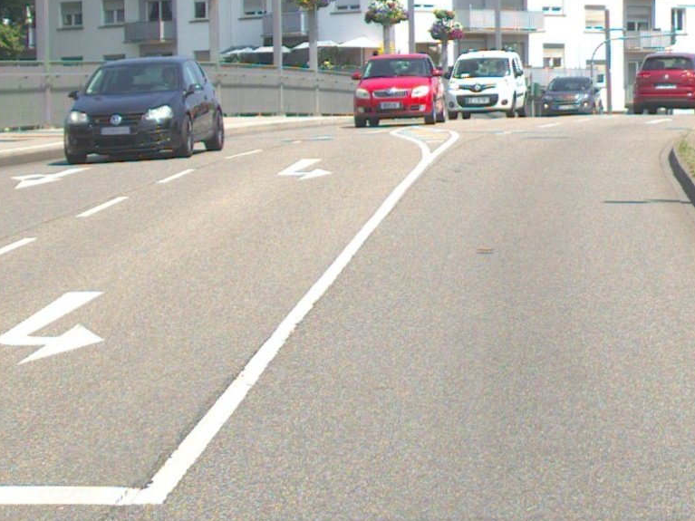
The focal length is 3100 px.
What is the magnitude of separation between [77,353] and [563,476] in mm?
5677

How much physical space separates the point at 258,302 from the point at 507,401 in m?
5.71

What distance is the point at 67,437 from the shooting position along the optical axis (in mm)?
14410

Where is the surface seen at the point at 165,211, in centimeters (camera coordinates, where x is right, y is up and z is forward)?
(-180, 48, 3095)

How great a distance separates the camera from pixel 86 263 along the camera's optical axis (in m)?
25.0

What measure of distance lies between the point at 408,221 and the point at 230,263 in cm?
498

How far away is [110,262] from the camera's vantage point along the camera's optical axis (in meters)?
25.1

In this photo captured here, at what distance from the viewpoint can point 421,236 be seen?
27758 millimetres

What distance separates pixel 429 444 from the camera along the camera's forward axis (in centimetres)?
1408

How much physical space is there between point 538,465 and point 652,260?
12009 mm

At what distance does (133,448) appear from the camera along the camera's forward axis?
13.9 meters

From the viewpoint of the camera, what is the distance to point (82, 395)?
16.0 meters

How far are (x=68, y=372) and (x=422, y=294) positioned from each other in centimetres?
542

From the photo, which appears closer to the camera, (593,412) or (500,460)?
(500,460)

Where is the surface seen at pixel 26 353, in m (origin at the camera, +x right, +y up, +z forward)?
(-1.85, -0.54, 18.07)

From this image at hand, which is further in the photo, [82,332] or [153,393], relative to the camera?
[82,332]

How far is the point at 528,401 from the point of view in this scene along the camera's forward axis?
15841 millimetres

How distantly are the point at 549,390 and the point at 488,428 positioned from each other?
1721 millimetres

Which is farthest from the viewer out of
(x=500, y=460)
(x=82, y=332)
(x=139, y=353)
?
(x=82, y=332)

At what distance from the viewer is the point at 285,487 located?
41.3ft

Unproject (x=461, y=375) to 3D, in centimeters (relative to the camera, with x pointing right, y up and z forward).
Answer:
(62, -62, 1700)

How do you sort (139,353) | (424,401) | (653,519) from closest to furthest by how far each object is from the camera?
(653,519)
(424,401)
(139,353)

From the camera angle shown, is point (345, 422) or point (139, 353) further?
point (139, 353)
